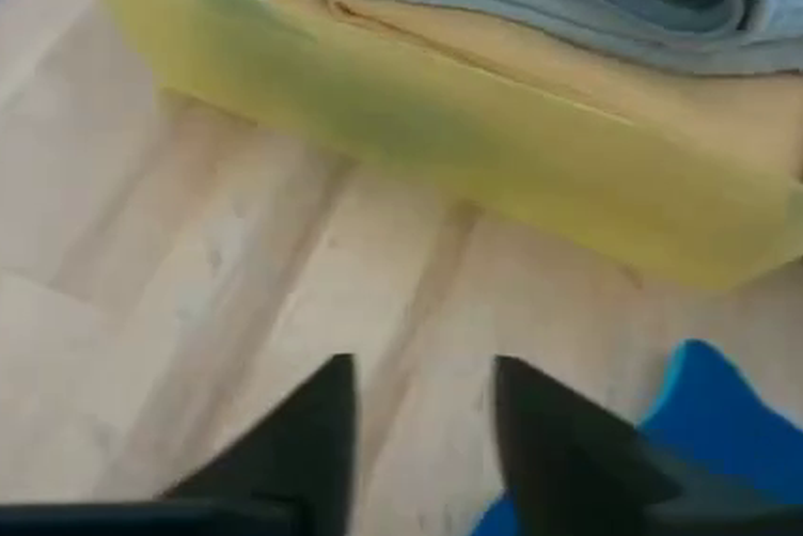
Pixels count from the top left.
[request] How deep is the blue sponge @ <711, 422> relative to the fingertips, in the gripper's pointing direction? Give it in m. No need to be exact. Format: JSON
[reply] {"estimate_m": 0.06}
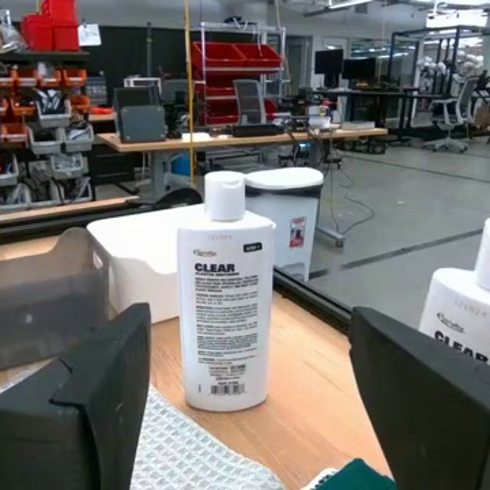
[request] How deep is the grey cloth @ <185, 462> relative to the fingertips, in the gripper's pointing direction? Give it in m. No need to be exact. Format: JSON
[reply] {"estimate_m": 0.12}
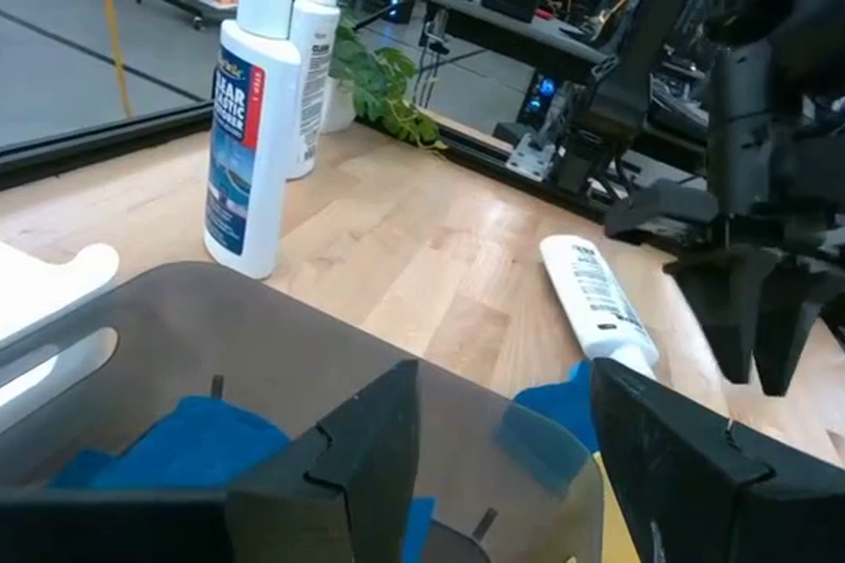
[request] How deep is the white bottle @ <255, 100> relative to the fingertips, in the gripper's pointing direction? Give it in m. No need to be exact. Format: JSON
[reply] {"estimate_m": 0.20}
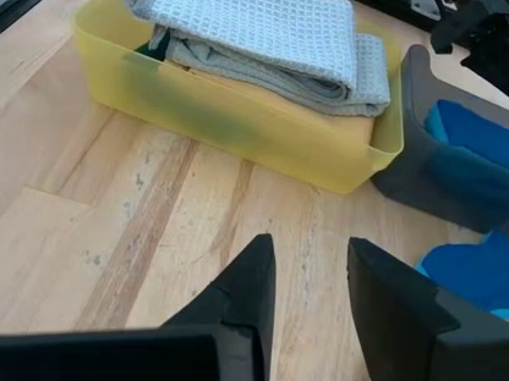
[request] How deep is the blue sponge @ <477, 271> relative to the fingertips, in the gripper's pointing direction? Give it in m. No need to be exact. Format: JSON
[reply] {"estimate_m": 0.18}
